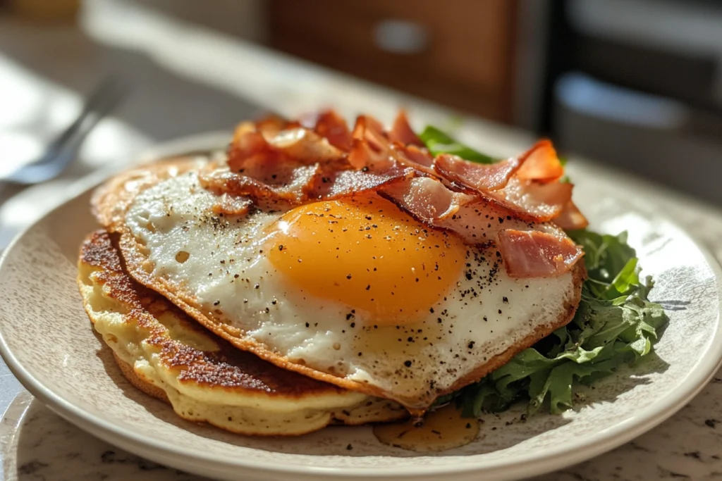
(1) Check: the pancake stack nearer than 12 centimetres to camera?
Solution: No.
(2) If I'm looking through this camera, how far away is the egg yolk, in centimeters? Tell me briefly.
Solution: The distance from the camera to the egg yolk is 25.7 centimetres.
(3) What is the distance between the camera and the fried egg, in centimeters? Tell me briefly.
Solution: From the lens, the fried egg is about 25.2 centimetres away.
